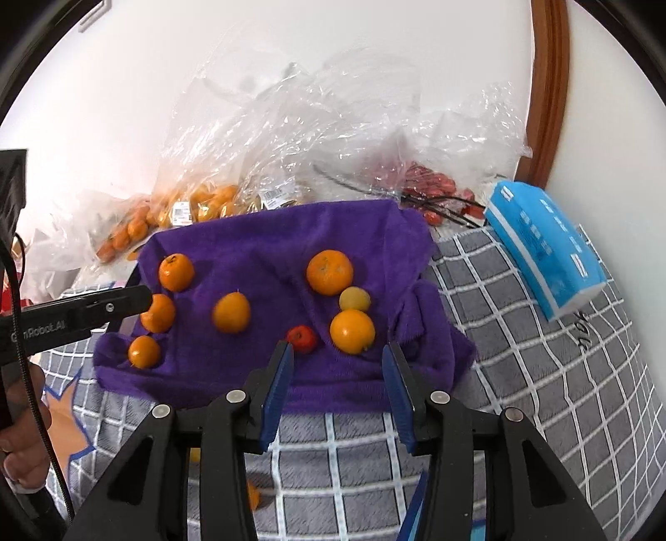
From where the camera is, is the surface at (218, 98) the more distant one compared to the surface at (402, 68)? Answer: No.
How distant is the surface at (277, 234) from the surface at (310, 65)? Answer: About 26.7 centimeters.
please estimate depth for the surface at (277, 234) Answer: About 28.6 centimeters.
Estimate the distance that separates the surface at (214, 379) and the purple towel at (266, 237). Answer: About 16.8 centimeters.
